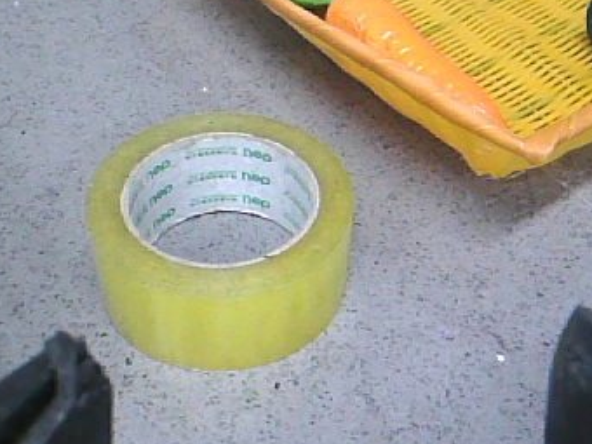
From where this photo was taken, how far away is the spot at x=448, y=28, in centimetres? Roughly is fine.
About 52 cm from the camera.
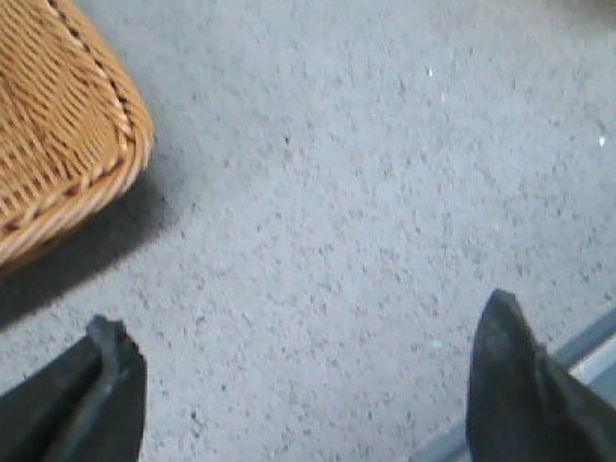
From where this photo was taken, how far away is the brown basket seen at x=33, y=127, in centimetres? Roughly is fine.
About 36 cm from the camera.
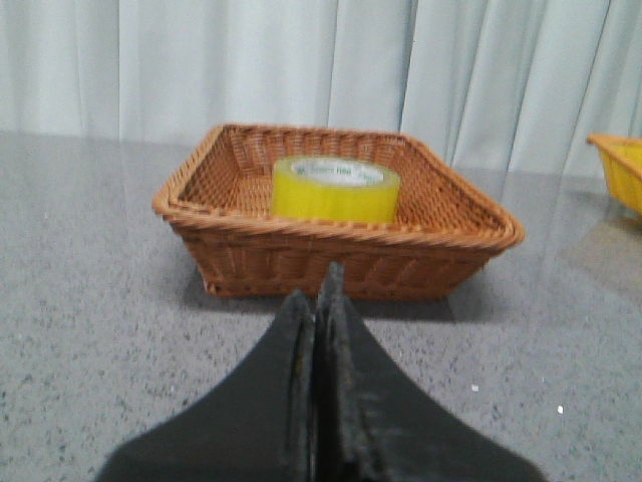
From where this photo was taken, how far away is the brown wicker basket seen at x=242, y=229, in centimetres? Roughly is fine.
About 29 cm from the camera.
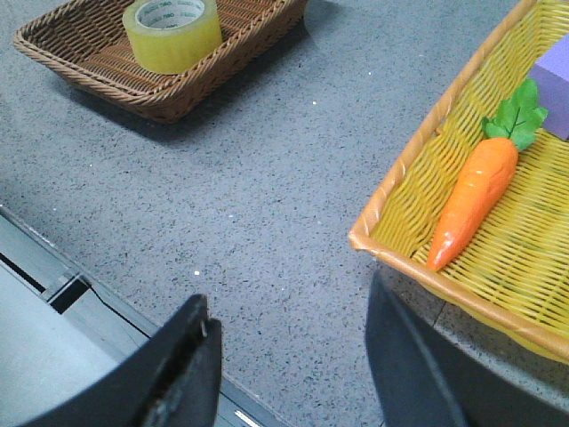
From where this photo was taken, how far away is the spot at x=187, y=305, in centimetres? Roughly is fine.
About 10 cm from the camera.
